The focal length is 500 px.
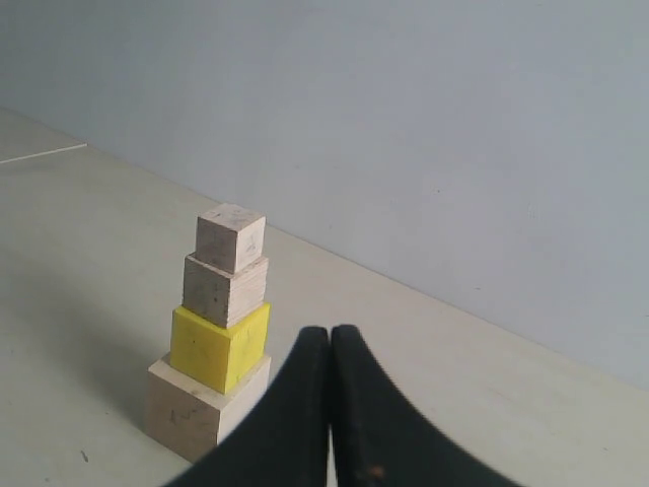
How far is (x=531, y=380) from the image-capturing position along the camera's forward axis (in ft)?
2.098

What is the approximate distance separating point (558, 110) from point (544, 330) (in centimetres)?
30.2

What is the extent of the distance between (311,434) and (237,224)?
1.065 ft

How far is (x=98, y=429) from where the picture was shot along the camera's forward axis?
1.558 feet

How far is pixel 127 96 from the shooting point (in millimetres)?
1011

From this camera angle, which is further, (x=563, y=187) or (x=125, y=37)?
(x=125, y=37)

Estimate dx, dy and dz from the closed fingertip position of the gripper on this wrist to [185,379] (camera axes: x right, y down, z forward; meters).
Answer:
(-0.123, 0.103, 0.322)

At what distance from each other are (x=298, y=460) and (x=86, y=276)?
0.697 metres

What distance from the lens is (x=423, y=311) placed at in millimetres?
739

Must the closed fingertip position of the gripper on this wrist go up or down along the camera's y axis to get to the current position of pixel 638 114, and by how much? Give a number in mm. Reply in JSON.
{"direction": "up", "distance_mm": 158}

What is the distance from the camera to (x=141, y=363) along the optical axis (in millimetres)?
559

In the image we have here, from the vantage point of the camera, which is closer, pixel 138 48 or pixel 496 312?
pixel 496 312

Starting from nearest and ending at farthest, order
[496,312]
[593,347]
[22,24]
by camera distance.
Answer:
[593,347] < [496,312] < [22,24]

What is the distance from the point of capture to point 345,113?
2.511 ft

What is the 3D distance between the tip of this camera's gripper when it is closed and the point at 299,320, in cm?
56.3

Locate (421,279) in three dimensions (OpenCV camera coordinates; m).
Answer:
(0.154, 0.087, 0.782)

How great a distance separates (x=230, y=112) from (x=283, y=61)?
0.145 meters

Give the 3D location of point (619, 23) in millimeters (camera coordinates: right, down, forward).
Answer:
(327, -221, 557)

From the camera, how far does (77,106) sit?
1.104m

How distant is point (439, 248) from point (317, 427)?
0.694m

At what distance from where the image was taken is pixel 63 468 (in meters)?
0.435

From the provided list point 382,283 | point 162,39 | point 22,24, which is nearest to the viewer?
point 382,283

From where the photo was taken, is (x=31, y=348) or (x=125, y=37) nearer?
(x=31, y=348)

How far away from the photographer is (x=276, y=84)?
81.6cm

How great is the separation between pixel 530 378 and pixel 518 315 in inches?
3.96

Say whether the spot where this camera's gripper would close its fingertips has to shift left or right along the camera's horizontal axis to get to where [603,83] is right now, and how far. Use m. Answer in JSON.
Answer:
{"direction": "right", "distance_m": 0.322}

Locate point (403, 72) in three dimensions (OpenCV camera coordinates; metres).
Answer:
(0.112, -0.211, 0.700)
